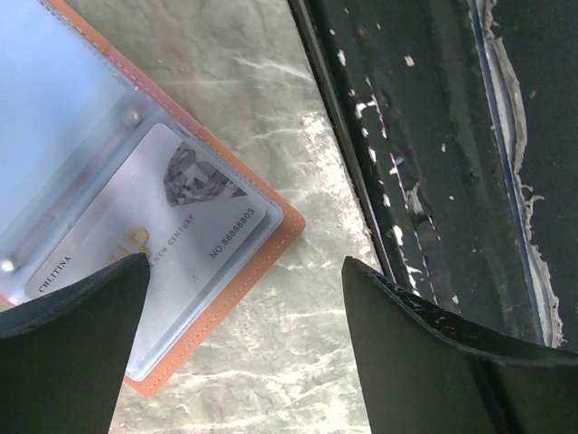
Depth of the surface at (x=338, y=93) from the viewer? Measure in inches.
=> I'd say 6.4 inches.
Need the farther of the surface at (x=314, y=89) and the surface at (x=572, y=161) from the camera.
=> The surface at (x=572, y=161), by depth.
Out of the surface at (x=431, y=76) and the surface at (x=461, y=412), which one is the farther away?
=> The surface at (x=431, y=76) is deeper.
